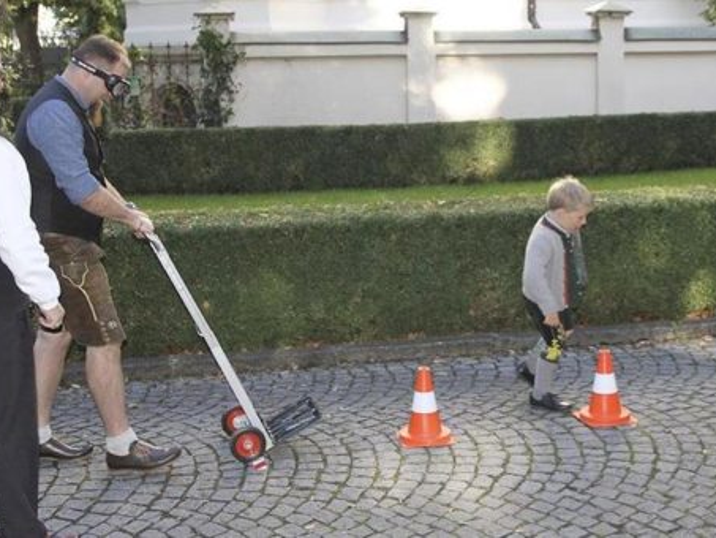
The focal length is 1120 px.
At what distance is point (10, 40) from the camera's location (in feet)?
54.5

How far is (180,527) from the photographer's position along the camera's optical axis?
15.9ft

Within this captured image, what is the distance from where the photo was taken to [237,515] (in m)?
4.97

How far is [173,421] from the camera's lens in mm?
6414

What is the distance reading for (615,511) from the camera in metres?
4.88

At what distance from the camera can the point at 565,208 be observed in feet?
19.8

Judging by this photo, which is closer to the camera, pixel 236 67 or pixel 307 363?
pixel 307 363

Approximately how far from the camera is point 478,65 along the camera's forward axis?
18348mm

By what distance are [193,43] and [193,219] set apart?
11.7 meters

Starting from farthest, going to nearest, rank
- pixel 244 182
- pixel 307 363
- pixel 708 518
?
1. pixel 244 182
2. pixel 307 363
3. pixel 708 518

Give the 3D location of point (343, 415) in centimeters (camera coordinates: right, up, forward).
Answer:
(-8, -83, 642)

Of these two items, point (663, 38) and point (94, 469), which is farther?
point (663, 38)

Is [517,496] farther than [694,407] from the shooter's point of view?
No

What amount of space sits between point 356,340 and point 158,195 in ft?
29.2

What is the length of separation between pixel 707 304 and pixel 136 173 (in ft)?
32.3

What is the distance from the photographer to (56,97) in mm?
5186

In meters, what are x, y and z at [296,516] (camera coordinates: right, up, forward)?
(-0.27, -1.08, 4.93)

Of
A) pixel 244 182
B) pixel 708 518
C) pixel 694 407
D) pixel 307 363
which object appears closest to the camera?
pixel 708 518

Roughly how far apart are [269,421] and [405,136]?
10.7 meters

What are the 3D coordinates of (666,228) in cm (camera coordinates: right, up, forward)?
(228, 30, 819)

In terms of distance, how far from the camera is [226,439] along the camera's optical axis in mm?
5984

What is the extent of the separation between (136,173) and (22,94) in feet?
17.6

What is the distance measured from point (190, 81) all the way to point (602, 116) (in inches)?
260
